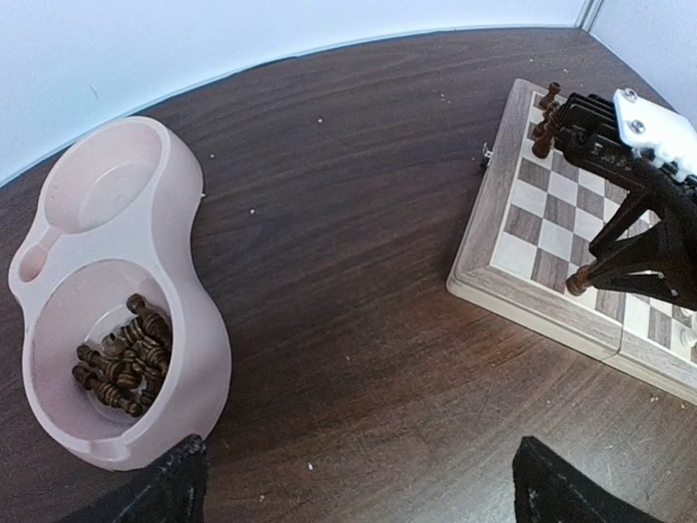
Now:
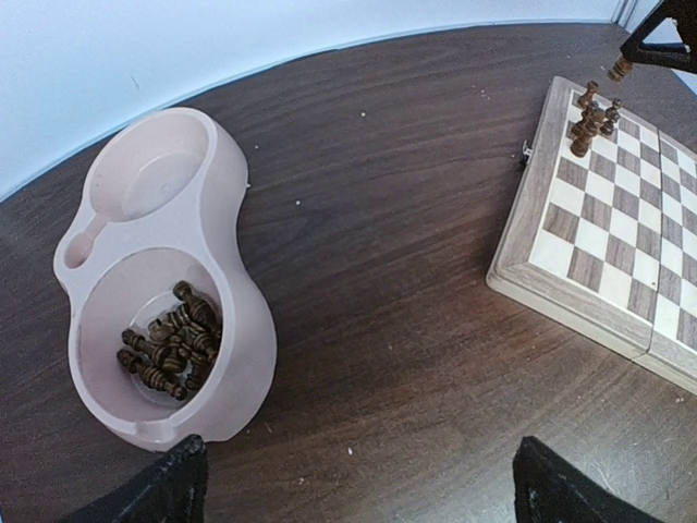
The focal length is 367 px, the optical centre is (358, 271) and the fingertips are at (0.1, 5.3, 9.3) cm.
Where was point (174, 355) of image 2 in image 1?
[128, 371]
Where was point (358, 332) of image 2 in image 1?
[315, 343]
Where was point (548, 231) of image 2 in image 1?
[510, 233]
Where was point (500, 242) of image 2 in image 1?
[460, 246]
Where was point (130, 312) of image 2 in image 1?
[84, 326]
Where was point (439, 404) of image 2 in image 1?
[401, 415]
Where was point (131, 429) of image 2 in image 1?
[85, 448]
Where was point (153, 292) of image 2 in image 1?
[107, 306]
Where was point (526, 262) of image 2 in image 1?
[487, 265]
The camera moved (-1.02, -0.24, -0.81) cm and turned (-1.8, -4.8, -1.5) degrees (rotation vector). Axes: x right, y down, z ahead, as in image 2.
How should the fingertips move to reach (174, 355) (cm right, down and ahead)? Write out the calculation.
Match in image 1: (128, 371)
Lens distortion: too large to triangulate
Estimated depth: about 23.9 cm
Right of the camera: about -13.3 cm
Down from the camera: about 6.1 cm
Offset = (right, down, depth) - fingertips = (-13.3, 6.1, 23.9) - (0.1, 5.3, 9.3) = (-13.4, 0.8, 14.6) cm
Between the fingers? no
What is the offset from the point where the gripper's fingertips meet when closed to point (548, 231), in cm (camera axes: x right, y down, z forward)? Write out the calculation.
Match in image 1: (510, 233)
Lens distortion: too large to triangulate
Estimated depth: about 26.0 cm
Right of the camera: about 14.9 cm
Down from the camera: about -3.2 cm
Offset = (right, down, depth) - fingertips = (14.9, -3.2, 26.0) - (0.1, 5.3, 9.3) = (14.8, -8.5, 16.7) cm
Between the fingers? no
